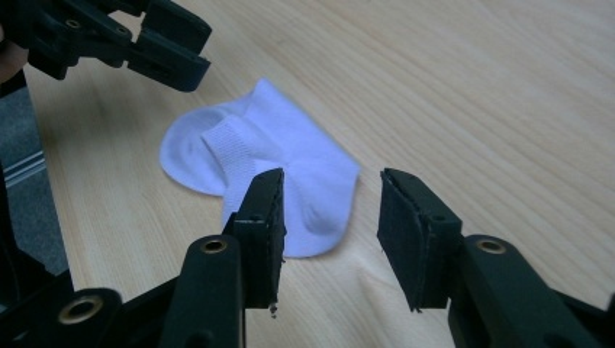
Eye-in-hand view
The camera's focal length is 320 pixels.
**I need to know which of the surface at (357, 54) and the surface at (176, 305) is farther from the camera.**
the surface at (357, 54)

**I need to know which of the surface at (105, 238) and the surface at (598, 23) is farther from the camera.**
the surface at (598, 23)

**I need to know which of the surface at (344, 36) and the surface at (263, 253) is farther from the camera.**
the surface at (344, 36)

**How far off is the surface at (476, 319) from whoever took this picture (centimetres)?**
6.4 cm

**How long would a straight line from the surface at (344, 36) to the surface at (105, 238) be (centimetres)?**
22.5 cm

